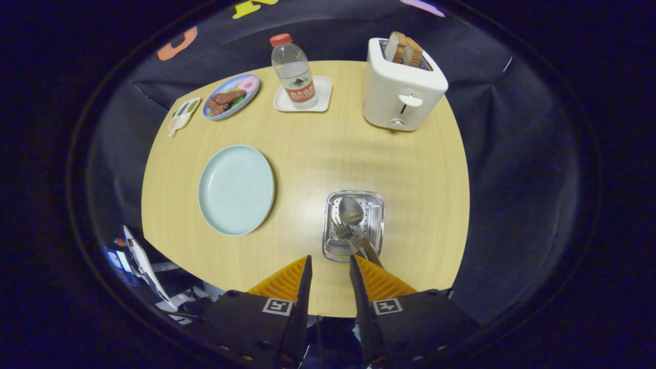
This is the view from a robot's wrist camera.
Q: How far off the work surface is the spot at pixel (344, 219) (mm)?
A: 19 millimeters
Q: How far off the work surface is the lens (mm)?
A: 310 millimeters
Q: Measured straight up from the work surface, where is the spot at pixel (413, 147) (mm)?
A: 0 millimeters
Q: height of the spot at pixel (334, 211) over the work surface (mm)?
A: 16 millimeters
